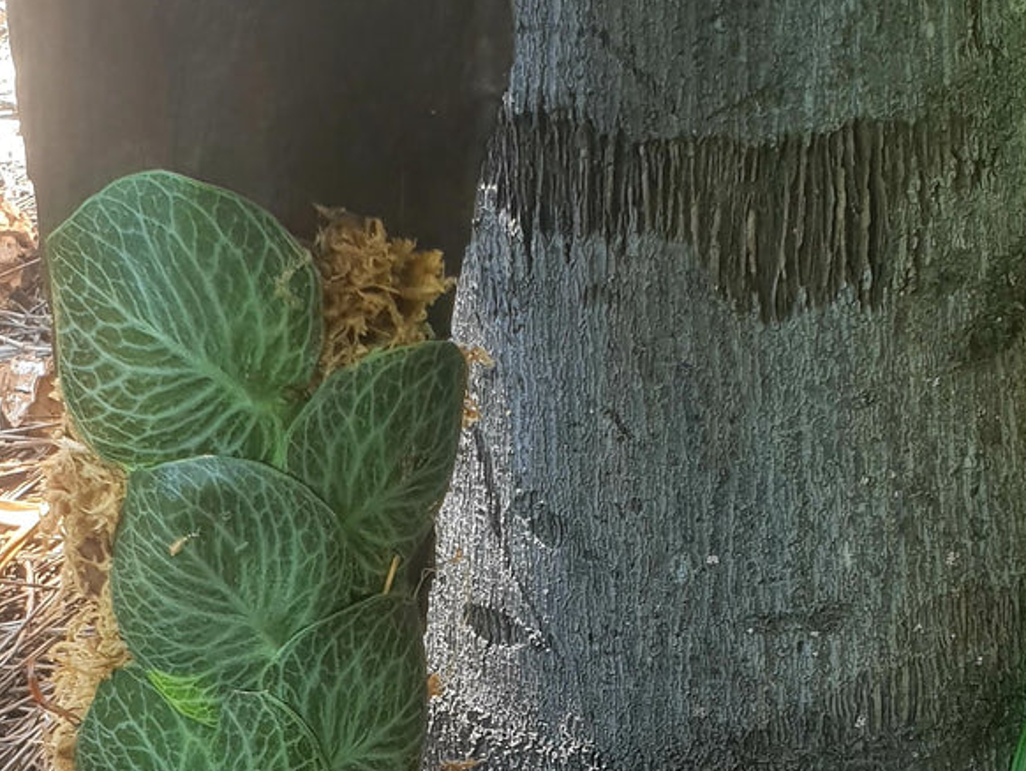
For the variegated leaf @ (182, 320), the width is 70 mm.
